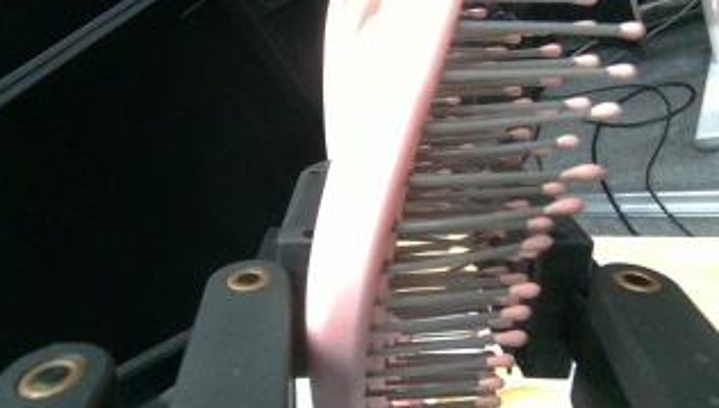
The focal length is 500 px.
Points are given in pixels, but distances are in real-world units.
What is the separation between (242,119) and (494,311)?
144.4 centimetres

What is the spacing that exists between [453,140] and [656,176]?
1.363m

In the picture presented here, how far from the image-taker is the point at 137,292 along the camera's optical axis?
1.243 m

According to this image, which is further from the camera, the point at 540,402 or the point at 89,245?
the point at 89,245

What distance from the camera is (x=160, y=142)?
126.3cm

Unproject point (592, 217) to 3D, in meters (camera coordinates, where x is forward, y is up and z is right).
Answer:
(1.248, -0.034, 0.591)

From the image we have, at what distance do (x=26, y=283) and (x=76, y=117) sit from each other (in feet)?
1.212

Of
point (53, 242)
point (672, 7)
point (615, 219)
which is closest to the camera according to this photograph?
point (53, 242)

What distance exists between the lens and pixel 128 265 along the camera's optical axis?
3.997ft

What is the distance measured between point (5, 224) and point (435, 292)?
118.4 centimetres

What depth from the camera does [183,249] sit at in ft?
4.372

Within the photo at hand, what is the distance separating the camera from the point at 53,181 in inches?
42.27

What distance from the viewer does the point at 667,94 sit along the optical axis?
140.9 centimetres

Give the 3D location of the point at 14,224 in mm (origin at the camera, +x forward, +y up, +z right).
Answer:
(1022, -42, -710)

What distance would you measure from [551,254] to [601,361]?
1.6cm

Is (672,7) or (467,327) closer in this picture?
(467,327)

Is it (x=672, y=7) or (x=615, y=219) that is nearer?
(x=615, y=219)

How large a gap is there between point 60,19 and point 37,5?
0.049 m

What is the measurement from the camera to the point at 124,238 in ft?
3.962

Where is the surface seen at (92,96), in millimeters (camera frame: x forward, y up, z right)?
(1119, 245, -611)

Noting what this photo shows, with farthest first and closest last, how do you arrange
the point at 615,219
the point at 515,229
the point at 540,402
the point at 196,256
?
the point at 196,256 > the point at 615,219 > the point at 540,402 > the point at 515,229

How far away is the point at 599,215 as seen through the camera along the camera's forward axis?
1.241 m

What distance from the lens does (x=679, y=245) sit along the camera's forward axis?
391mm
